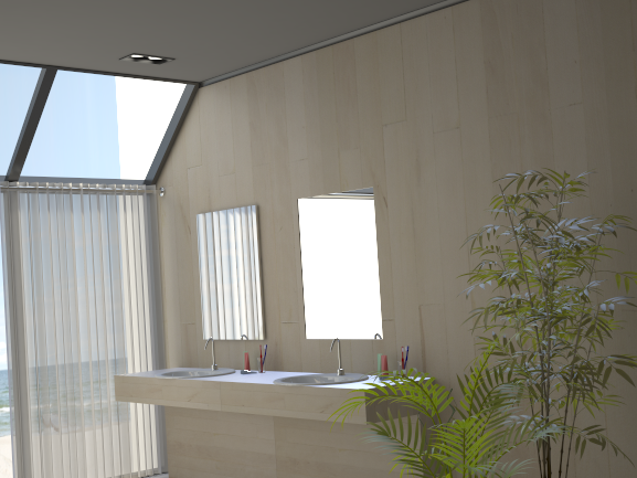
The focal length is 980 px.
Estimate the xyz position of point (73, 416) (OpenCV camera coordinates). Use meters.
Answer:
(-1.64, 1.19, 6.49)

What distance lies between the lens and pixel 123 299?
6869 millimetres

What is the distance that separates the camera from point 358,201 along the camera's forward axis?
566 centimetres

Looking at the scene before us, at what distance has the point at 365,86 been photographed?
18.4 ft

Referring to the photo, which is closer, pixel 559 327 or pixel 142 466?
pixel 559 327

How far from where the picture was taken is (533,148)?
4.77 metres

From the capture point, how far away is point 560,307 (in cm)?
392

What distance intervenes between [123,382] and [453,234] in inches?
105

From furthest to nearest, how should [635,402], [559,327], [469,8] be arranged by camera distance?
[469,8] → [559,327] → [635,402]

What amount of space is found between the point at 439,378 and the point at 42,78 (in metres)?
3.04

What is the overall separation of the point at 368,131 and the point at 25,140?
2285 mm

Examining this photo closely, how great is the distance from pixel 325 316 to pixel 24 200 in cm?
216

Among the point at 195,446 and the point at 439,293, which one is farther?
the point at 195,446

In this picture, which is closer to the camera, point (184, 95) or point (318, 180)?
point (318, 180)

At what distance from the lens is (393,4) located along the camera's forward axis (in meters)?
5.17

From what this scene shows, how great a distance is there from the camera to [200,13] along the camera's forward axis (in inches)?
200

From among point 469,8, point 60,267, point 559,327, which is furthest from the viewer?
point 60,267

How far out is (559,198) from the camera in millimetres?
4671

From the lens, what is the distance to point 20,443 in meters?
6.22

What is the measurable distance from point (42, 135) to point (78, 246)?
10.6m

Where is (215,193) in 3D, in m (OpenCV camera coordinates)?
(-0.70, -0.31, 6.66)

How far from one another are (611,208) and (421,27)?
1.51 meters

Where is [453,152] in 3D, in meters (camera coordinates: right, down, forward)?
(0.70, -0.45, 5.14)
